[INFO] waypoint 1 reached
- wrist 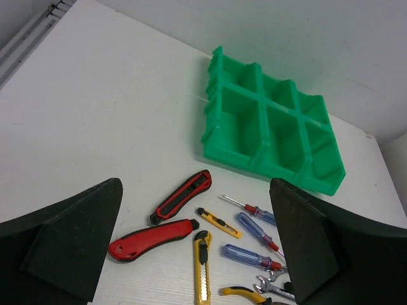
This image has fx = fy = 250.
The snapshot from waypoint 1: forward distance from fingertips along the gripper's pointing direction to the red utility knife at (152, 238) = 62 millimeters.
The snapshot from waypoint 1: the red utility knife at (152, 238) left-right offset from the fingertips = Left 75 millimeters.
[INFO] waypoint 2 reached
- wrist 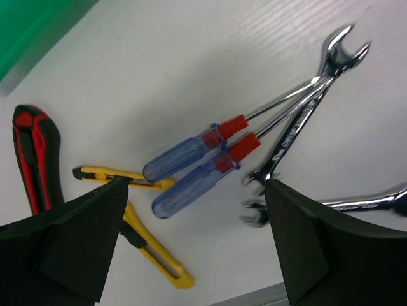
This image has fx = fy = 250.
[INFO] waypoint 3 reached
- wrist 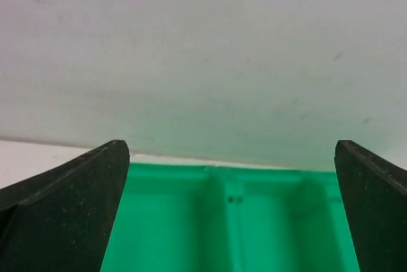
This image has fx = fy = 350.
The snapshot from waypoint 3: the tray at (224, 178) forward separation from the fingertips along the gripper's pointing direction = 89 millimeters.
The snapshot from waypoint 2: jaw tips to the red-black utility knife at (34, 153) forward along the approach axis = 68 millimeters.
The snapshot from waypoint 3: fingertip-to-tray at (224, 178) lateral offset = Left 14 millimeters.
